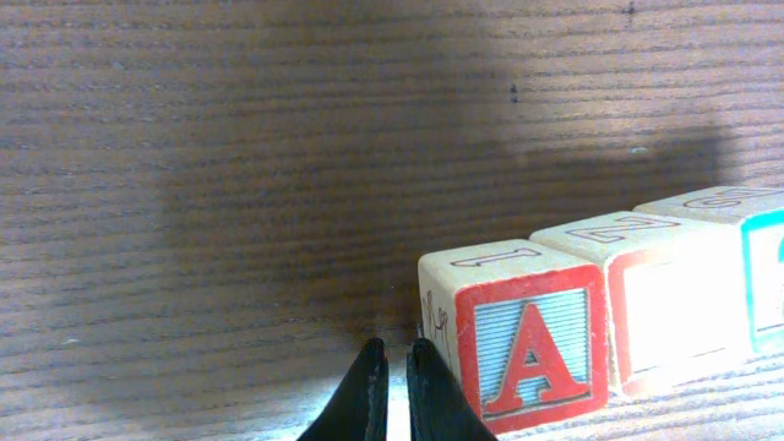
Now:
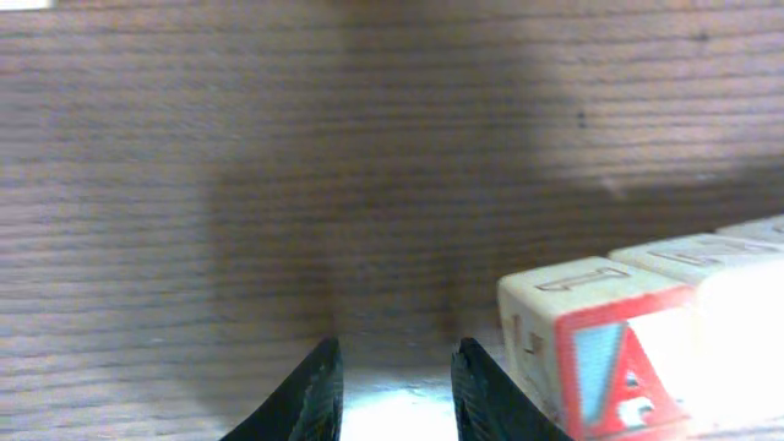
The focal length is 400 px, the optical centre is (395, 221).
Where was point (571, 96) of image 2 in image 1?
[503, 70]
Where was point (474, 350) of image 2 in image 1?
on the gripper
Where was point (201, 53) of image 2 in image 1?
[104, 27]
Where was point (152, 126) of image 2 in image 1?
[53, 109]
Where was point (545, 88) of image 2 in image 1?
[477, 63]
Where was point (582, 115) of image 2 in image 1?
[514, 90]
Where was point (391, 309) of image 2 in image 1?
[327, 294]
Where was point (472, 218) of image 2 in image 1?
[407, 198]
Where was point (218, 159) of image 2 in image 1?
[132, 144]
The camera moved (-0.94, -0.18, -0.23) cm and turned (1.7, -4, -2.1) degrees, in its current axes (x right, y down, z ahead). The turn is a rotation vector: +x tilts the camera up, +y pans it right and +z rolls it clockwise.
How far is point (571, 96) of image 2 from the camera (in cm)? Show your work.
Match in image 1: (503, 70)
Lens distortion: small
With the camera's turn undone = (503, 70) rotated by (-1.7, 4, 2.1) degrees = (538, 85)
Disparity in x = 538 - 571 = -33 px
Pixels from centre = 538 - 395 = 143 px
Depth = (focal length * move right - pixels from centre * move ahead) / disparity = (400 * (-0.94) - 143 * (-0.23)) / (-33) = (-376 - (-32.89)) / (-33) = -343.11 / (-33) = 10.4 cm
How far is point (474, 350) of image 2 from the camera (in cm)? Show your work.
Match in image 1: it moves with the camera, so can't triangulate
Depth: about 8.5 cm
